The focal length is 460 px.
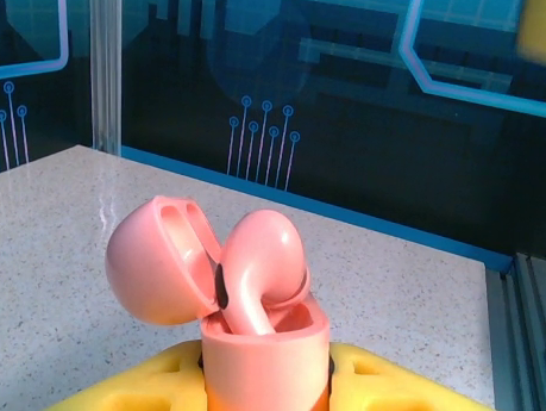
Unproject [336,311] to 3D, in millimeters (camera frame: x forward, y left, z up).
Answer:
(502, -68, -114)

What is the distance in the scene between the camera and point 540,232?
66.2cm

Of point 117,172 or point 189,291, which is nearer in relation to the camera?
point 189,291

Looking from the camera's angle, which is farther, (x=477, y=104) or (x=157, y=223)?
(x=477, y=104)

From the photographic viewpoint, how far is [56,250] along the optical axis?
1.739ft

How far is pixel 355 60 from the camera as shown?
67.3cm

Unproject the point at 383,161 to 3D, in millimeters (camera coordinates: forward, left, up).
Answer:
(711, -168, 67)

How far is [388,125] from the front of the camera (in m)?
0.689

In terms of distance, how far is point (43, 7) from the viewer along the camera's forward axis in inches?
26.79

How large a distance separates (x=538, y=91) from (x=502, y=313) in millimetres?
290

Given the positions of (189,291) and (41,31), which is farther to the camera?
(41,31)

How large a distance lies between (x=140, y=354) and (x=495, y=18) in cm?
57.7

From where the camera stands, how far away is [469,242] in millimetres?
704

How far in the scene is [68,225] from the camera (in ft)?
1.907

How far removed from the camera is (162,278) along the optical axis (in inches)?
2.66

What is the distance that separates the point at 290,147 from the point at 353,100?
12.8 cm

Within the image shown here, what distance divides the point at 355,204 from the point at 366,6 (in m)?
0.295

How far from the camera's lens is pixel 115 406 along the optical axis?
68mm

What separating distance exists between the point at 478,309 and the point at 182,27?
60.2 cm

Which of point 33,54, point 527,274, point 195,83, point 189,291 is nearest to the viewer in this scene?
point 189,291

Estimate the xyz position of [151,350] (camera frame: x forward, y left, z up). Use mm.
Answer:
(413, 109, -130)

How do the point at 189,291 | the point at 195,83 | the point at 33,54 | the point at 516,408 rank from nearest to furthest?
1. the point at 189,291
2. the point at 516,408
3. the point at 33,54
4. the point at 195,83

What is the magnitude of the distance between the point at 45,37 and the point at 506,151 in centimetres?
69.9
